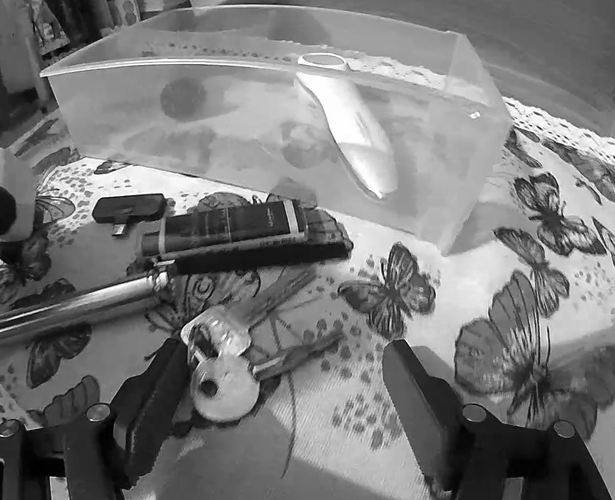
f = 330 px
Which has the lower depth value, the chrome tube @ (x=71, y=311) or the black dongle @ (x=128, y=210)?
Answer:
the chrome tube
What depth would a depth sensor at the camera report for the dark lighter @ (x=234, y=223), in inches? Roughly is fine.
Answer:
6 inches
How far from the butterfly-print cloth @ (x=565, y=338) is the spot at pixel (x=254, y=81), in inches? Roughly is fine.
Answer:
7 inches
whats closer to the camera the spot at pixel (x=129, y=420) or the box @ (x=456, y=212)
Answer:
the spot at pixel (x=129, y=420)
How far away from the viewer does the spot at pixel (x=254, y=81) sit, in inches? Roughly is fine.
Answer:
5 inches
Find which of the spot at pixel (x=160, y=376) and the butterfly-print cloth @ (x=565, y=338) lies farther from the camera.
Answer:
the butterfly-print cloth @ (x=565, y=338)
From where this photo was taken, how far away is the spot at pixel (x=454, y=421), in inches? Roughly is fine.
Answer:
3 inches
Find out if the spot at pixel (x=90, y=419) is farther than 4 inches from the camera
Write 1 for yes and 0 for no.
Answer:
0
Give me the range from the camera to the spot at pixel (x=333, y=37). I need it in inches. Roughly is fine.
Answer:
9 inches
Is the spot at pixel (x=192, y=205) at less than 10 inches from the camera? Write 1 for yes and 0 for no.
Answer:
1
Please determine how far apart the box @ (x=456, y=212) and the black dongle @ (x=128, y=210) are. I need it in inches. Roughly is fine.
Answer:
6 inches
